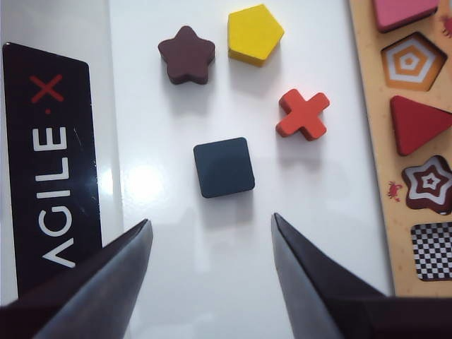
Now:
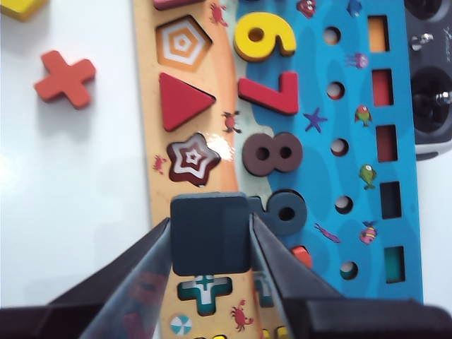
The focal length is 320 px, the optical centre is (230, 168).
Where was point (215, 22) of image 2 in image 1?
[449, 35]
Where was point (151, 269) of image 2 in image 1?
on the gripper
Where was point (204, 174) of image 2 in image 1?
[445, 200]
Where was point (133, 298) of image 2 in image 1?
on the gripper
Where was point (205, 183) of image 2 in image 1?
[447, 210]
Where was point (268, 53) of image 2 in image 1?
out of view
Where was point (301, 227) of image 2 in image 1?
out of view
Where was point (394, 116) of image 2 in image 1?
out of view
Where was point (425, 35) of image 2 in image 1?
out of view
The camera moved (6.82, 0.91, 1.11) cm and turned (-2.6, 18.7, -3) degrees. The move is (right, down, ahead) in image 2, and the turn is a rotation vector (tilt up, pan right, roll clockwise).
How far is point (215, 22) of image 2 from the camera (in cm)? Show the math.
Match in image 1: (449, 35)
Lens distortion: small
Corrected for the turn = (449, 35) rotated by (2.6, -18.7, 3) degrees = (328, 46)
Parallax in x = 328 - 215 = 113 px
Pixels from centre = 328 - 230 = 98 px
Depth = (focal length · move right - pixels from centre · move ahead) / parallax = (320 · 6.82 - 98 · 1.11) / 113 = (2182.4 - 108.78) / 113 = 2073.62 / 113 = 18.4 cm
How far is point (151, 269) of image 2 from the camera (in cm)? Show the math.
Match in image 1: it moves with the camera, so can't triangulate
Depth ≈ 8.9 cm
